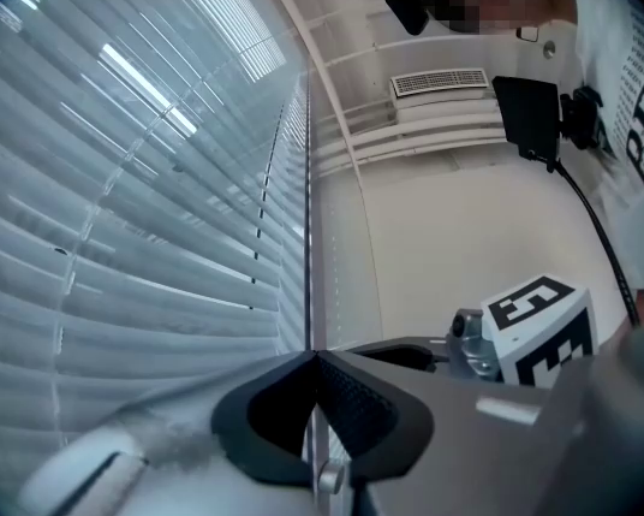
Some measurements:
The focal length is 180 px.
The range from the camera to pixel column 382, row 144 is 1595 mm.
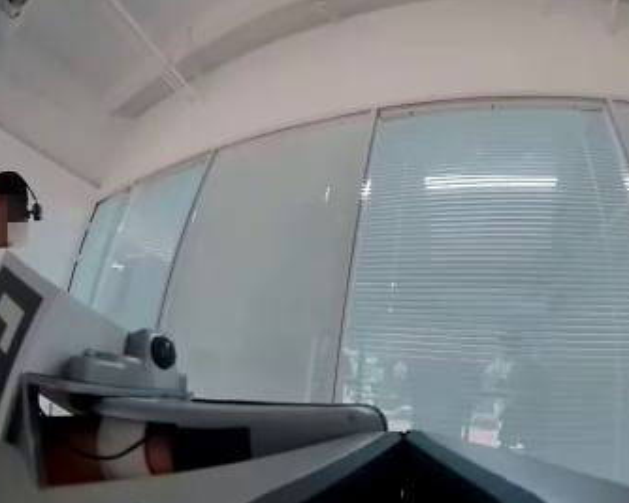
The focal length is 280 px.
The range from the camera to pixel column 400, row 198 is 1174 mm.
